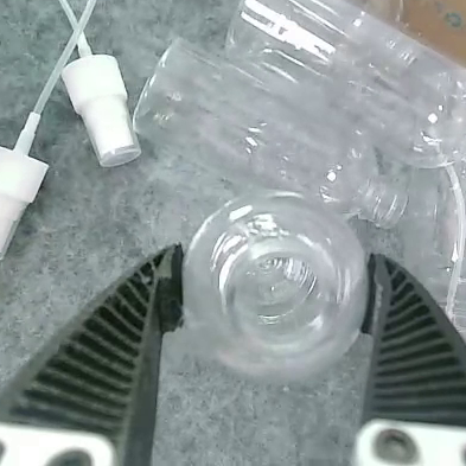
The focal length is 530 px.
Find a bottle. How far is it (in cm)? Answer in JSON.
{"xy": [219, 113], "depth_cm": 23.8}
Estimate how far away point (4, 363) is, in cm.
20.8
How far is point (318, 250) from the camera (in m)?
0.132
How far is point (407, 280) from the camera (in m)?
0.122
